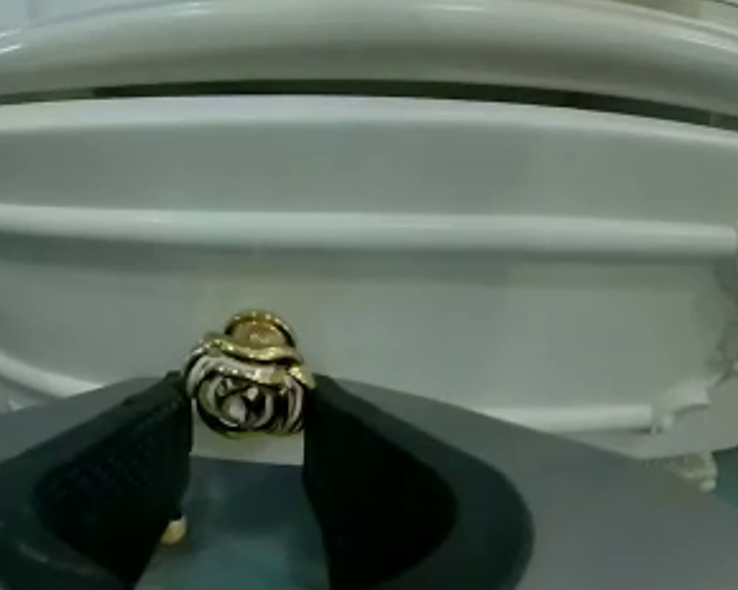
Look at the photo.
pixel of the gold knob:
(248,376)
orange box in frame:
No
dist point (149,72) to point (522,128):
11.8cm
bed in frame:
No
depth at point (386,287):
10.3cm
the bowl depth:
Not in the image
